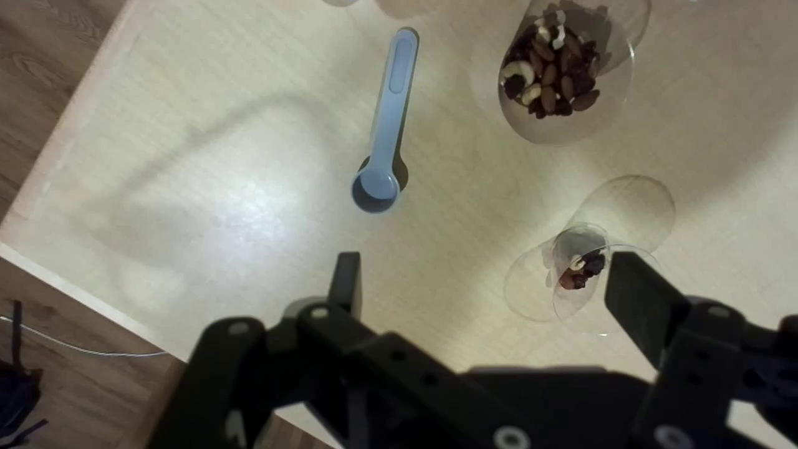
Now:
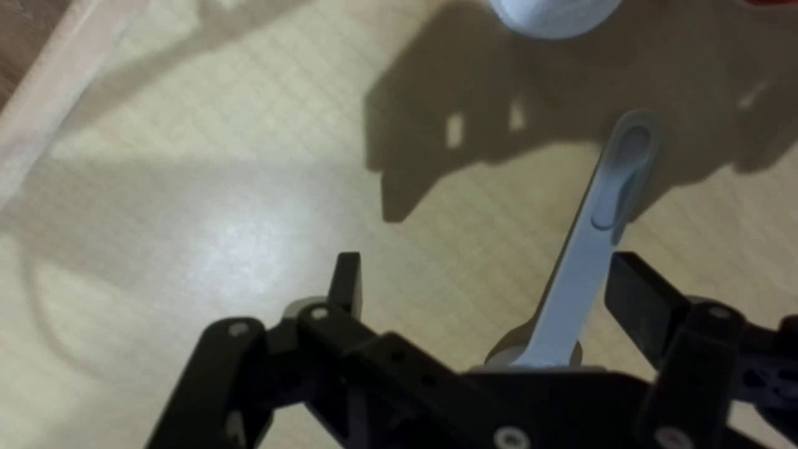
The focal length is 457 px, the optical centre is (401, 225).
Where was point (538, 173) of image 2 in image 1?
[363, 67]
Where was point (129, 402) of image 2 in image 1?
[169, 214]
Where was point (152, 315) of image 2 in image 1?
[178, 160]
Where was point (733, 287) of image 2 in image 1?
[478, 126]
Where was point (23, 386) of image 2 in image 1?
[113, 207]
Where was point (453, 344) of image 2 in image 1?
[337, 168]
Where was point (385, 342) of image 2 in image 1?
on the gripper
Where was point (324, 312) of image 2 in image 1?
on the gripper
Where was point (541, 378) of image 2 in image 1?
on the gripper
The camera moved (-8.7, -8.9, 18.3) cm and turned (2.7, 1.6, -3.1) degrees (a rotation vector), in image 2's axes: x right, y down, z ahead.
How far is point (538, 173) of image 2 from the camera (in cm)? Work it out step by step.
In image 1: (363, 67)
Lens distortion: small
With the camera's turn undone = (363, 67) rotated by (-2.7, -1.6, 3.1) degrees = (359, 88)
Shift in x = 359 - 538 = -179 px
Pixels from centre = 359 - 401 = -42 px
Depth = (focal length * move right - pixels from centre * move ahead) / shift = (457 * (-8.7) - (-42) * 18.3) / (-179) = (-3975.9 - (-768.6)) / (-179) = -3207.3 / (-179) = 17.9 cm
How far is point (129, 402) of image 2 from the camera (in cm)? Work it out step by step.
In image 1: (169, 214)
Lens distortion: small
With the camera's turn undone = (169, 214) rotated by (-2.7, -1.6, 3.1) degrees = (153, 222)
Shift in y = 222 - 402 = -180 px
Pixels from centre = 222 - 225 = -3 px
Depth = (focal length * move down - pixels from centre * move ahead) / shift = (457 * (-8.9) - (-3) * 18.3) / (-180) = (-4067.3 - (-54.9)) / (-180) = -4012.4 / (-180) = 22.3 cm
